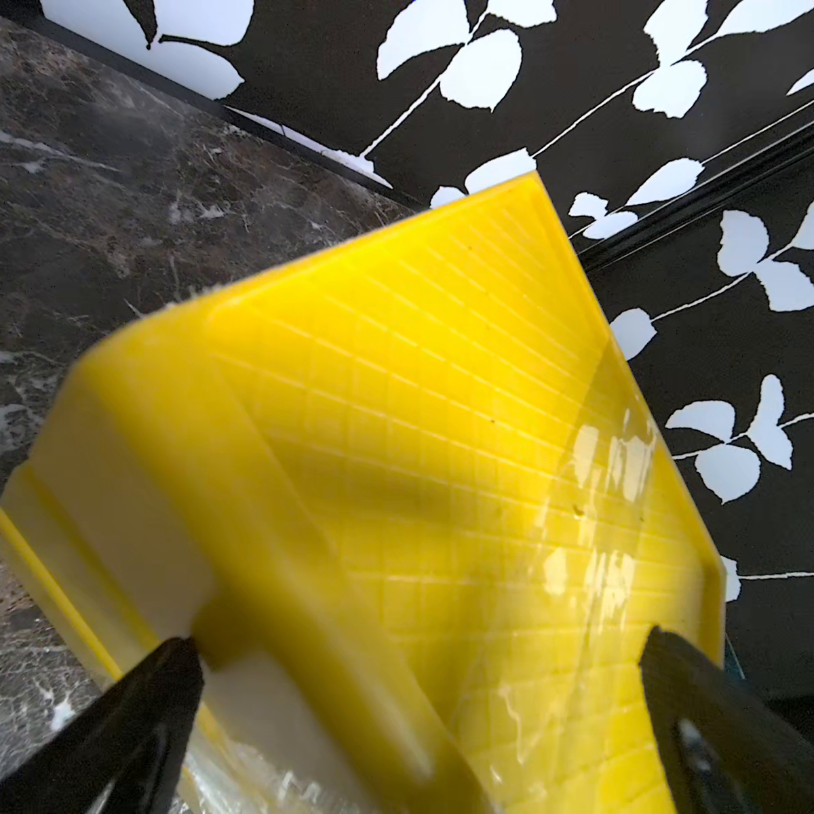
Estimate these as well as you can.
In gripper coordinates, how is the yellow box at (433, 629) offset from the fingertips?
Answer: Right: 0.005 m / down: 0.028 m / forward: 0.027 m.
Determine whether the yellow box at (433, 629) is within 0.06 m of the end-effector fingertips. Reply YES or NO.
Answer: YES.
